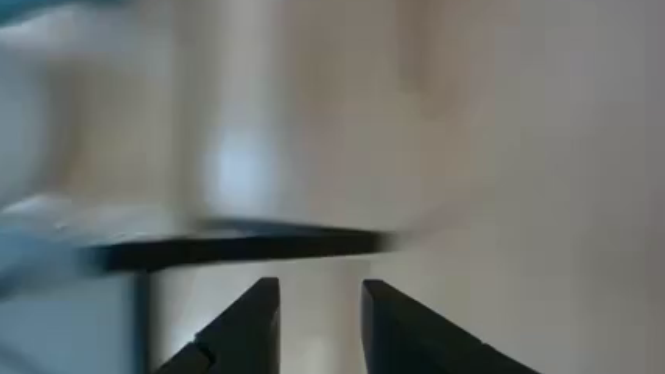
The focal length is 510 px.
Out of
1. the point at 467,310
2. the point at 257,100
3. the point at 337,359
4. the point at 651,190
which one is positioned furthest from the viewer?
the point at 257,100

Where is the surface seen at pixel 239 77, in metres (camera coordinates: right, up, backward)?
(-0.071, 0.081, -0.374)

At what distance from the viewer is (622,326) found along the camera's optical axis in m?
0.243

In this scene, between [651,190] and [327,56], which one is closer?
[651,190]

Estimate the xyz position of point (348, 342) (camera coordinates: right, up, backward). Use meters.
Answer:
(0.009, -0.097, -0.315)

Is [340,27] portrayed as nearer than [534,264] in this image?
No

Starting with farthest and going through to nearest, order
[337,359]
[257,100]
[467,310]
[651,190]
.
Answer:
[257,100]
[337,359]
[467,310]
[651,190]

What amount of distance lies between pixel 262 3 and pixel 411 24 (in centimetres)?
12.0

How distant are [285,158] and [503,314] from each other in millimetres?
168

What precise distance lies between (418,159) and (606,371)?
0.139m

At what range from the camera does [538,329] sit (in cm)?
26.1

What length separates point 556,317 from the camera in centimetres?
25.7

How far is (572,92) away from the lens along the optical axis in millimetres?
259

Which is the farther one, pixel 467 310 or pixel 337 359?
pixel 337 359

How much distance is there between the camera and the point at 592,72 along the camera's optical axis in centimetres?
25.5

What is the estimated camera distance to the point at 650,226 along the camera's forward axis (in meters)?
0.240

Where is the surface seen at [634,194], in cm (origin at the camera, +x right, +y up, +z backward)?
(13.6, -0.4, -24.4)

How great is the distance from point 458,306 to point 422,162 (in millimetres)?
82

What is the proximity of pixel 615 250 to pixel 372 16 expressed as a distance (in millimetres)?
185

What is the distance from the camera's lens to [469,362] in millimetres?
70

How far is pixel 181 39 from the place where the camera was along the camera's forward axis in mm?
406

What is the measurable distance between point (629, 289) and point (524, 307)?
1.83 inches

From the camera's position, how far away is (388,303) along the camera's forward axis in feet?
0.304
